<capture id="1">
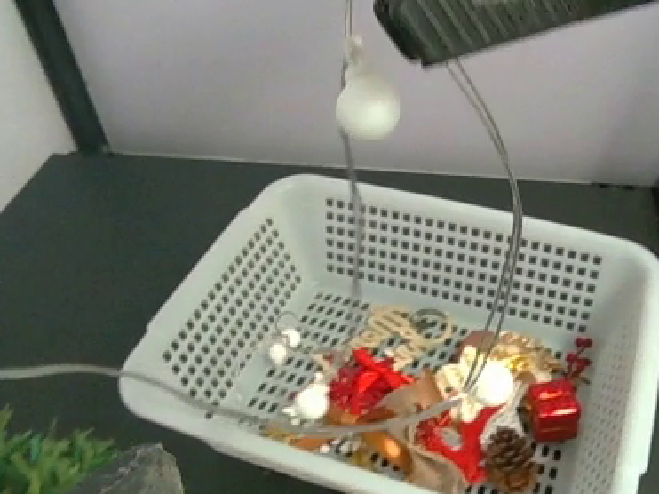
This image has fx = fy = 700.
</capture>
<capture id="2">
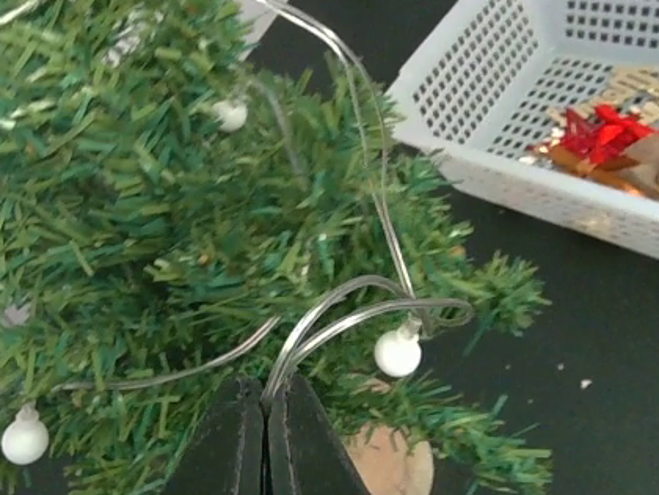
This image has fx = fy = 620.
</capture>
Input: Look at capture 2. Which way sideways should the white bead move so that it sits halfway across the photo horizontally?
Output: Right.
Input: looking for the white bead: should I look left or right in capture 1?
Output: Right.
